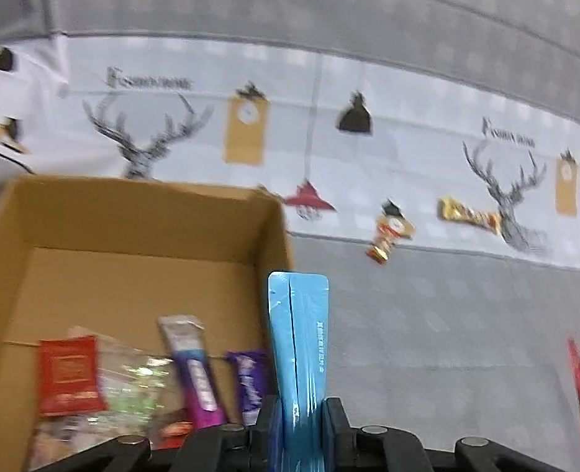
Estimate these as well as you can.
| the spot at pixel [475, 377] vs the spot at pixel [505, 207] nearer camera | the spot at pixel [475, 377] |
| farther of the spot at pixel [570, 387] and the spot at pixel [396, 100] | the spot at pixel [396, 100] |
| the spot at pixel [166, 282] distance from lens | 0.486 m |
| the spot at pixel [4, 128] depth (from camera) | 0.461 m |
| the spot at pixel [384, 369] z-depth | 0.490 m |
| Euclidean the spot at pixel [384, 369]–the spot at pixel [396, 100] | 0.430 m |
